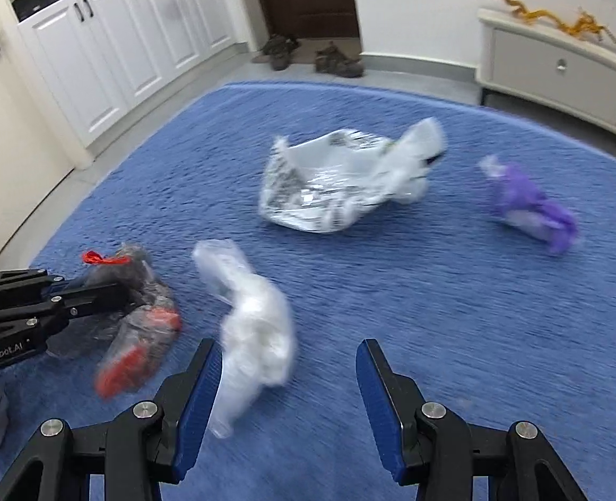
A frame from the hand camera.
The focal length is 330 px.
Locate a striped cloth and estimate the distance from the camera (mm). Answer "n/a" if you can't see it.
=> n/a
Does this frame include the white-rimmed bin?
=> No.
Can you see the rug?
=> Yes.
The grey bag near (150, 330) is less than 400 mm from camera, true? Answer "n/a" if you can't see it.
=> Yes.
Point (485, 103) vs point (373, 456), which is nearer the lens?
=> Point (373, 456).
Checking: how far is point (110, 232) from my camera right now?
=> Around 253 mm.
